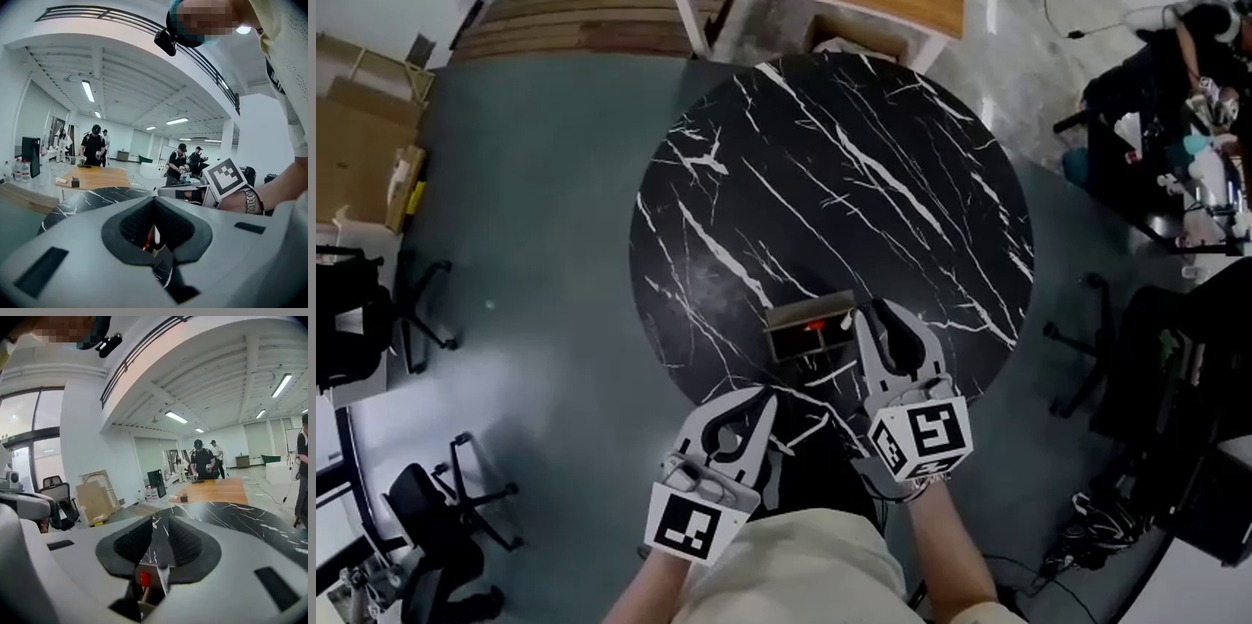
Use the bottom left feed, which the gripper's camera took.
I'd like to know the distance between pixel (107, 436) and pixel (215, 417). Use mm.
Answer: Looks like 4657 mm.
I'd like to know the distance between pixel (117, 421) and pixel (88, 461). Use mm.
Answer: Looks like 1589 mm.
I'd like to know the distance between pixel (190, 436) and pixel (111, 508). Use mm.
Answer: Looks like 5713 mm.
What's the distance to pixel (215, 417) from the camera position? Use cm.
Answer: It's roughly 338 cm from the lens.
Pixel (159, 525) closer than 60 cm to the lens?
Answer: Yes.
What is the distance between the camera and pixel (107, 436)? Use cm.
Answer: I'd say 284 cm.
